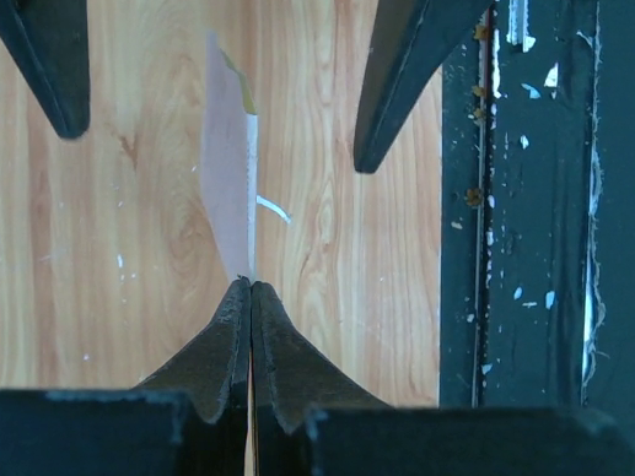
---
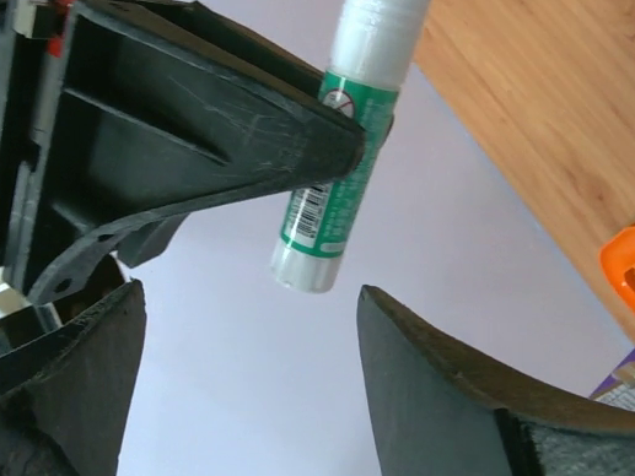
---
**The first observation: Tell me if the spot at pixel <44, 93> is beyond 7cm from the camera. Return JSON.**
{"answer": true}

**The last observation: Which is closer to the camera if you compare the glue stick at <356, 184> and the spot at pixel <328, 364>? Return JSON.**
{"answer": "glue stick at <356, 184>"}

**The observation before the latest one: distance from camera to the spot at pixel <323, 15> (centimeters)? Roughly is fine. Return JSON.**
{"answer_cm": 34}

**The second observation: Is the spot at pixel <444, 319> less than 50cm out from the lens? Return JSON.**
{"answer": false}

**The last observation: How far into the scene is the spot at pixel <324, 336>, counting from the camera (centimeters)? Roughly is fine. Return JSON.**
{"answer_cm": 72}

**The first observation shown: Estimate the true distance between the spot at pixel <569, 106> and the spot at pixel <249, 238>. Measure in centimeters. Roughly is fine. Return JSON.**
{"answer_cm": 29}

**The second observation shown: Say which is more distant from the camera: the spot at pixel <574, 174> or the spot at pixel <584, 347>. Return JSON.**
{"answer": "spot at pixel <584, 347>"}

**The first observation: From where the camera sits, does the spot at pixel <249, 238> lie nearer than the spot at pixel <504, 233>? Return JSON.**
{"answer": true}

